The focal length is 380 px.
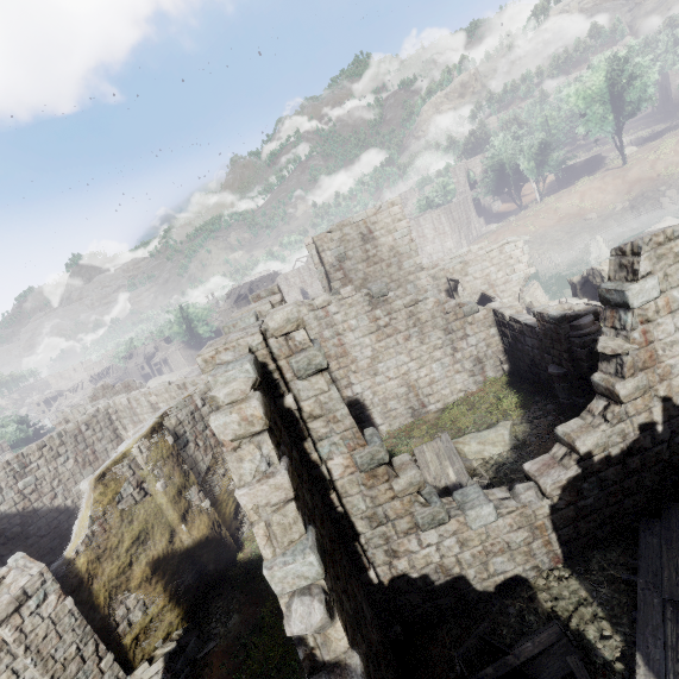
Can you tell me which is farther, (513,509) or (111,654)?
(111,654)

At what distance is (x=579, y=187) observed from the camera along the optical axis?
4842cm

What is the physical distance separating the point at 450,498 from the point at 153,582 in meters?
9.85

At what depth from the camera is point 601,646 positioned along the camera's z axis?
7383 millimetres

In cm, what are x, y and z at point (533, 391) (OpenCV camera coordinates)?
(796, 217, 1601)

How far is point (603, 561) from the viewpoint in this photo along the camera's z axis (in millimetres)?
8744

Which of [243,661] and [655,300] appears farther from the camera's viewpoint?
[243,661]

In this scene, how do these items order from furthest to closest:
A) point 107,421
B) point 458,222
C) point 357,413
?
point 458,222, point 107,421, point 357,413

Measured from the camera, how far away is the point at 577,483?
8649 millimetres

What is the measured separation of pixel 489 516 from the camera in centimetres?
852

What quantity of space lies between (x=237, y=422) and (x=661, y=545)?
941cm

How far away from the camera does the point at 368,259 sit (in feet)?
69.9

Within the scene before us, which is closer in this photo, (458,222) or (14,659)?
(14,659)

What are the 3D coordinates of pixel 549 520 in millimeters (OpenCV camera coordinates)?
(4766, 4119, 8810)

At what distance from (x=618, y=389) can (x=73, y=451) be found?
23159mm

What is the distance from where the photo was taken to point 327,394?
25.2 feet

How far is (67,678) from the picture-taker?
938 centimetres

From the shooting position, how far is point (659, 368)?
8.44m

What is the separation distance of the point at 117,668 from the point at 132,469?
536cm

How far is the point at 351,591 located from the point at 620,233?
148 ft

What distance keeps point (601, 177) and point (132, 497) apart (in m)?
57.3

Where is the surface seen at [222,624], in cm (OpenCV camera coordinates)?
(-372, 907, 1187)

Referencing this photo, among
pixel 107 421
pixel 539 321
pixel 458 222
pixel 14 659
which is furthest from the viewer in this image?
pixel 458 222
